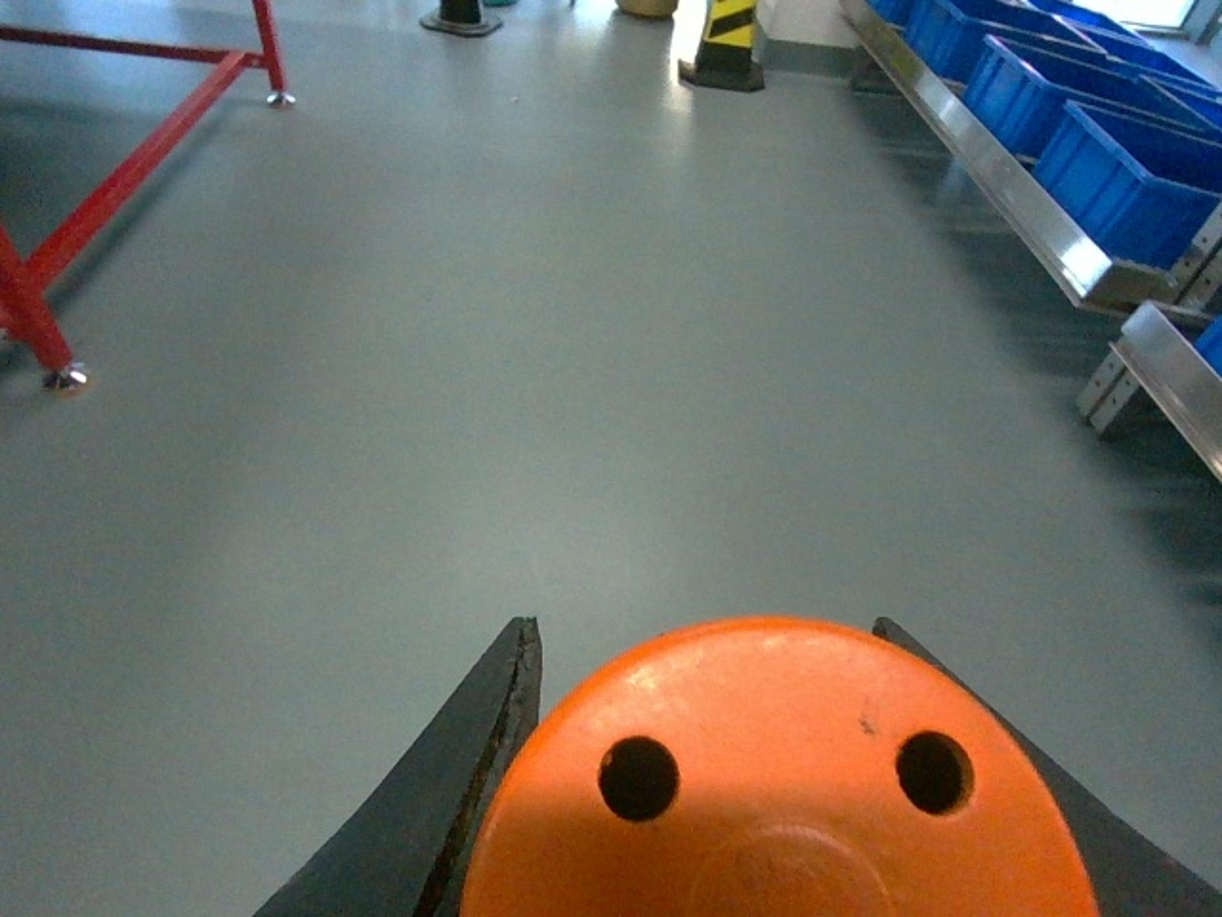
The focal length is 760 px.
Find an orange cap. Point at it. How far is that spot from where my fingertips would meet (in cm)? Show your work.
Where the fingertips would meet: at (689, 648), depth ≈ 10.1 cm
Orange cap: at (753, 765), depth ≈ 6.1 cm
Forward = object depth - fingertip depth = 6.1 - 10.1 = -4.0 cm
Right of the fingertips ≈ 0.2 cm
Down from the fingertips ≈ 0.0 cm
Distance = √(forward² + right² + down²) = √((-4.0)² + 0.2² + 0.0²) = 4.0 cm
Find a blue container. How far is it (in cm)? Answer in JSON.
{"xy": [1138, 182], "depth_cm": 148.2}
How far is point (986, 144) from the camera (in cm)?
191.4
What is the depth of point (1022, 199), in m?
1.752
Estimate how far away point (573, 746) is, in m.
0.062
